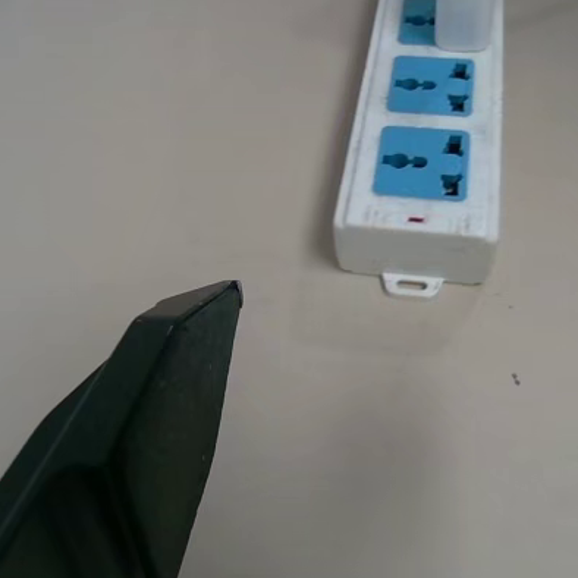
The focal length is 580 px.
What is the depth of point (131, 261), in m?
0.23
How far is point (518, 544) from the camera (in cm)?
16.9
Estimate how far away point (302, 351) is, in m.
0.21
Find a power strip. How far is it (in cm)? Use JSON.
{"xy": [418, 207], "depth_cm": 19.7}
